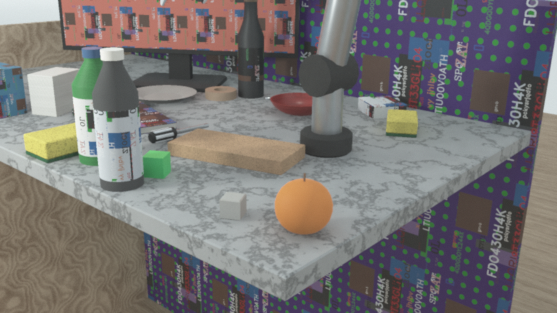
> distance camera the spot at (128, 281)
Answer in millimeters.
2117 mm.
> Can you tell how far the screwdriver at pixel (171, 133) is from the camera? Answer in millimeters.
1030 mm.
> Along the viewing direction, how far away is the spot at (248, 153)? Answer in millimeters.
907 mm.
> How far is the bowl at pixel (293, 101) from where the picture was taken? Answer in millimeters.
1275 mm.
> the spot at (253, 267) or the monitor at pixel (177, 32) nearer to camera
The spot at (253, 267).
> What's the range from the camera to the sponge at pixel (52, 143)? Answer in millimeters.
917 mm.
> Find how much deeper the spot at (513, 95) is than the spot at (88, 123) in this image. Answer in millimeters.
241 mm.
